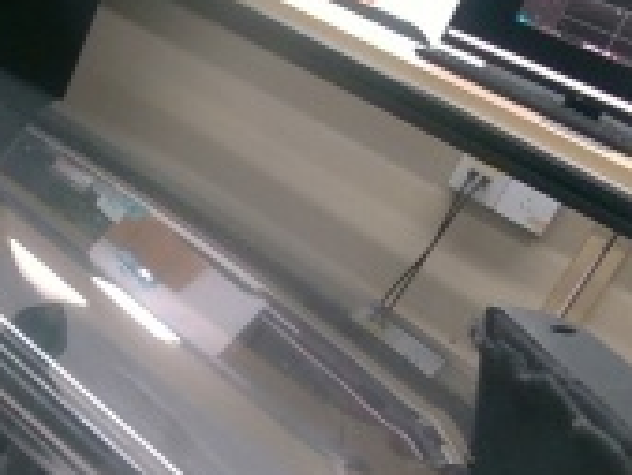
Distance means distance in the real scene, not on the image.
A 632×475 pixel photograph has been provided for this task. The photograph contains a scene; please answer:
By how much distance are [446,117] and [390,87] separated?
0.079m

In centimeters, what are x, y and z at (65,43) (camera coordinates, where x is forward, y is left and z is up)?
(127.8, 39.8, 30.8)

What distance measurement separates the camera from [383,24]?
202.5 cm

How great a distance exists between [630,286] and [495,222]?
228 millimetres

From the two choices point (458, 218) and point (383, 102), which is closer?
point (383, 102)

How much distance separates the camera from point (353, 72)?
3.493 feet

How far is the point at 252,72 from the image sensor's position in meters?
1.538

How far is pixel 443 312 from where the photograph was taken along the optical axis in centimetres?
145.2

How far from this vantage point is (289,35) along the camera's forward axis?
1.124m

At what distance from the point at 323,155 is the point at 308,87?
12.2 cm

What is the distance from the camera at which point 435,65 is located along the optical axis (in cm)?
160.6

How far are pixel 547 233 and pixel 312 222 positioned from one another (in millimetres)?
409

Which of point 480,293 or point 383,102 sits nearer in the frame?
point 383,102

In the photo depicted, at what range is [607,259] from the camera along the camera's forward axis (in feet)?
4.453

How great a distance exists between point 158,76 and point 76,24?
0.357 meters

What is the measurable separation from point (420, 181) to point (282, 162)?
0.872 ft

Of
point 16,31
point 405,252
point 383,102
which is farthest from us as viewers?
point 405,252

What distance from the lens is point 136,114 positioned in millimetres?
1655

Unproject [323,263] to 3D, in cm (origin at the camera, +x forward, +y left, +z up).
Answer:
(152.6, -0.9, -5.0)

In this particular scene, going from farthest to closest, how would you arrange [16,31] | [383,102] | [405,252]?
[405,252]
[16,31]
[383,102]

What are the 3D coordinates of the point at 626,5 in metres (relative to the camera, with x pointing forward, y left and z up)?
(1.618, -0.557, 0.418)

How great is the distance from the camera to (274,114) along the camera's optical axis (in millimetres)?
1531
